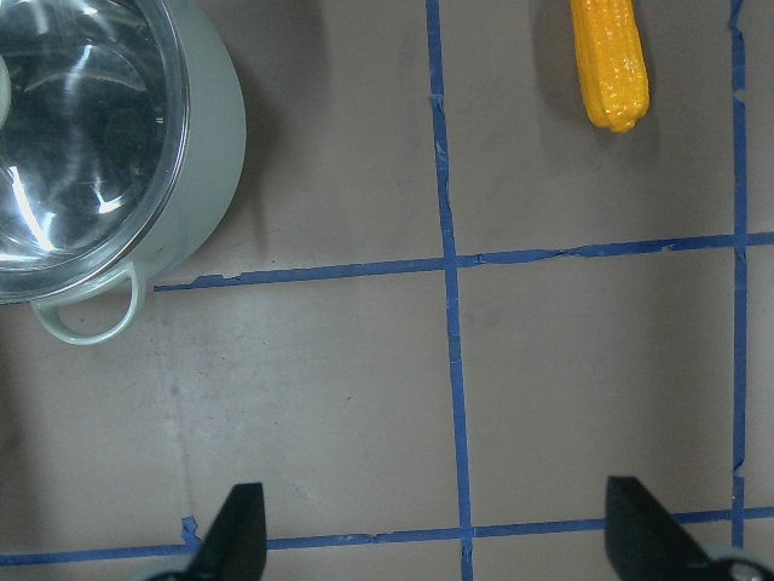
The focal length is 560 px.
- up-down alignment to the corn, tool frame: Up by 20.9 cm
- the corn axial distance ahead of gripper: 26.1 cm
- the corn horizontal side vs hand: Right
